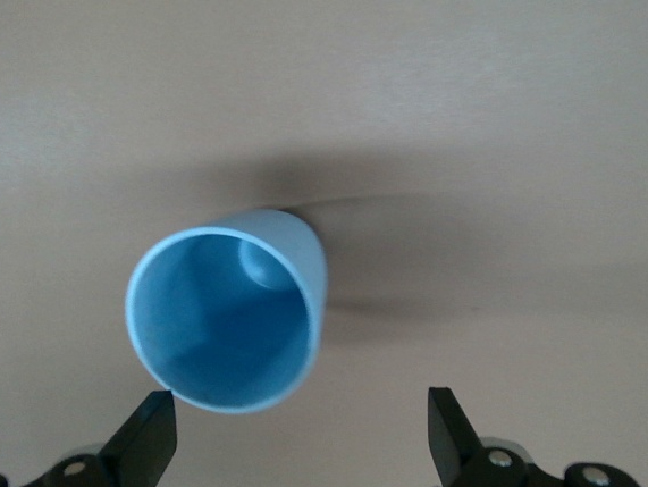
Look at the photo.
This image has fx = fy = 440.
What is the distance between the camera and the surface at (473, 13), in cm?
23.3 centimetres.
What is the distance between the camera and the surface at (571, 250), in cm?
25.9 centimetres.
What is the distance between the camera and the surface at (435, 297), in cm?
27.7 centimetres.
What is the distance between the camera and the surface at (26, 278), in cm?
30.7 centimetres.
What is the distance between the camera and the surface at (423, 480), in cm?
31.1 centimetres.
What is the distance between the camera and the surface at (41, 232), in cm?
29.7 centimetres.
